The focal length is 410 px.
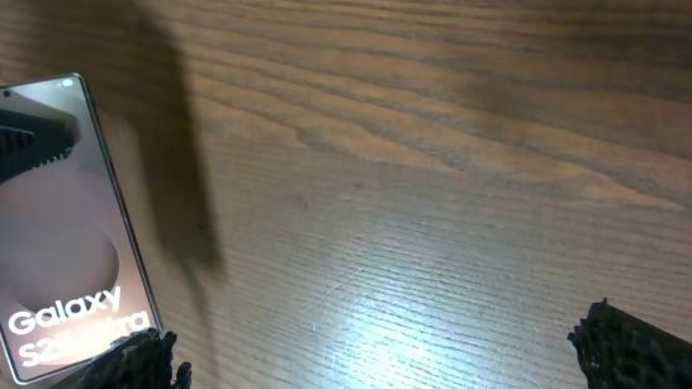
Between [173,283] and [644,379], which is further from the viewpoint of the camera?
[173,283]

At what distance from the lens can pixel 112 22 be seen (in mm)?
326

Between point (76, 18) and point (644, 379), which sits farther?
point (76, 18)

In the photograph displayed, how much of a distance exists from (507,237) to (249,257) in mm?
167

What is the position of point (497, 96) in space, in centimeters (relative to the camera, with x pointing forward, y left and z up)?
(22.1, -8.2, 5.3)

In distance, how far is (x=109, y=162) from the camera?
0.248 metres

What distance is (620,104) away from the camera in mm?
199

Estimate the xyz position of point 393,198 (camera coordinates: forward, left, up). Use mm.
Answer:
(243, -28, -2)

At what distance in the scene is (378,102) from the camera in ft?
0.807

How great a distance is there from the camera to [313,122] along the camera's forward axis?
0.860 feet

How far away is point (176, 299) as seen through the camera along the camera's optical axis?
0.307 m

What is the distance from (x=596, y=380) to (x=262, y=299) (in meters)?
0.229

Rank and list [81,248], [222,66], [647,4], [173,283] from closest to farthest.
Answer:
[647,4] → [81,248] → [222,66] → [173,283]

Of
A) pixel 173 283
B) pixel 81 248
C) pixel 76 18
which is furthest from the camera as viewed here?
pixel 76 18

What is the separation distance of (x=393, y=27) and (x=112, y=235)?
0.206 meters

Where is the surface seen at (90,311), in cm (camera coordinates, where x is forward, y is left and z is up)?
(24.2, 14.9, -6.8)

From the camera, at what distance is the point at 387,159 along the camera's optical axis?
24.4cm

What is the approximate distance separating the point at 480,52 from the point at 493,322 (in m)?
0.149

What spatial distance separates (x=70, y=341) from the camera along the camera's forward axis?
0.240 metres

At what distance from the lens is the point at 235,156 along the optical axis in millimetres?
284

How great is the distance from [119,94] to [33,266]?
0.147m

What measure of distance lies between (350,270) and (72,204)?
0.547 feet

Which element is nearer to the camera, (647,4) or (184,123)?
(647,4)
